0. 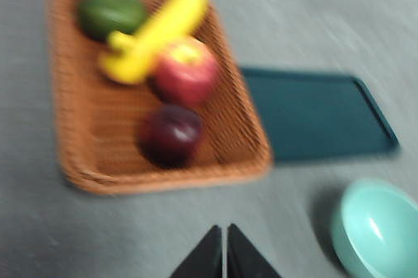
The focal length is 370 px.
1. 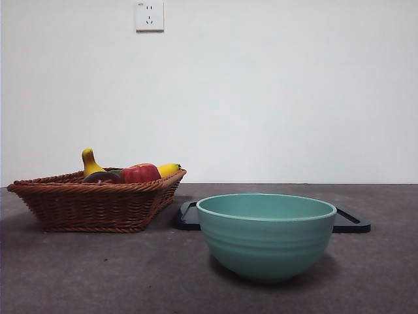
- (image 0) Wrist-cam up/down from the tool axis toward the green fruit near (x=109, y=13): up
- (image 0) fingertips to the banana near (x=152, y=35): 35 centimetres
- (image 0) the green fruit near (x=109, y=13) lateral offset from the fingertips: 13 centimetres left
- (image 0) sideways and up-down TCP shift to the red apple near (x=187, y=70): 4 centimetres left and 1 centimetre up
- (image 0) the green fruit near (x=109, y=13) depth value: 42 centimetres
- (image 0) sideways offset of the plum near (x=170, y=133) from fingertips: 5 centimetres left
